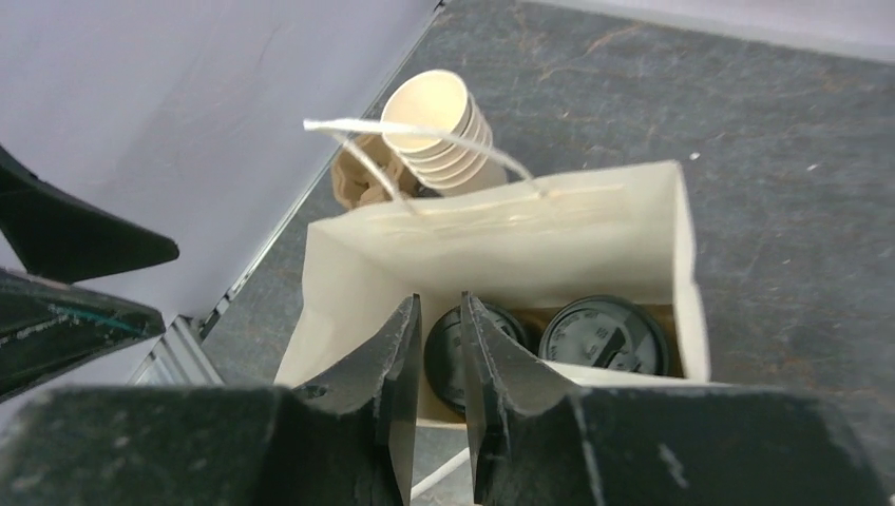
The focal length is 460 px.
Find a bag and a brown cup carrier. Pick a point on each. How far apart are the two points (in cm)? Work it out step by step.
Bag: at (545, 241), depth ≈ 28.5 cm
Brown cup carrier: at (359, 190), depth ≈ 59.8 cm
Gap across the image ≈ 19.1 cm
Depth gap = 59.8 - 28.5 = 31.3 cm
Total distance = √(gap across the image² + depth gap²) = √(19.1² + 31.3²) = 36.7 cm
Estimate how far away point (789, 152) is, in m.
0.433
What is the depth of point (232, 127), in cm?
66.6
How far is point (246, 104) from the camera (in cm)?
66.5
